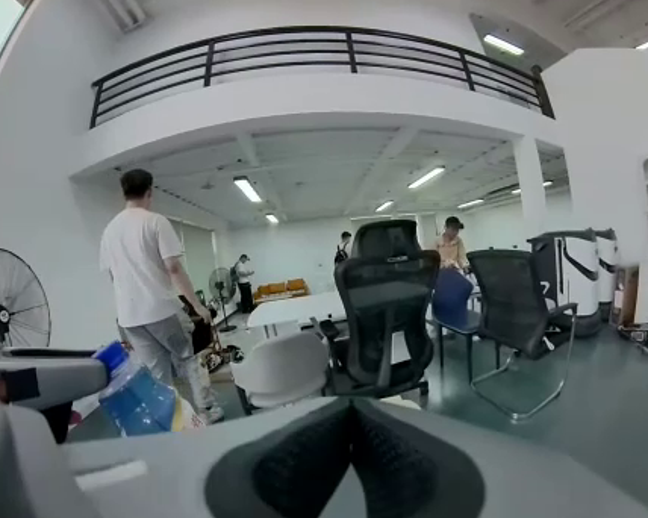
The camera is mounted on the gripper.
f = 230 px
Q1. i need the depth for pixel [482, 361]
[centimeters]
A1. 157.2 cm

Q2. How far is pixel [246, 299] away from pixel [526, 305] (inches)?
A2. 202.0 in

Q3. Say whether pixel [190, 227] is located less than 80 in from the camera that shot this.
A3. no

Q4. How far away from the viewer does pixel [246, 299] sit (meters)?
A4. 5.129 m

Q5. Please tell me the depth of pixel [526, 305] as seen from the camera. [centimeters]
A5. 93.7 cm

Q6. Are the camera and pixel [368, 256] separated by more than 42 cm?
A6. yes

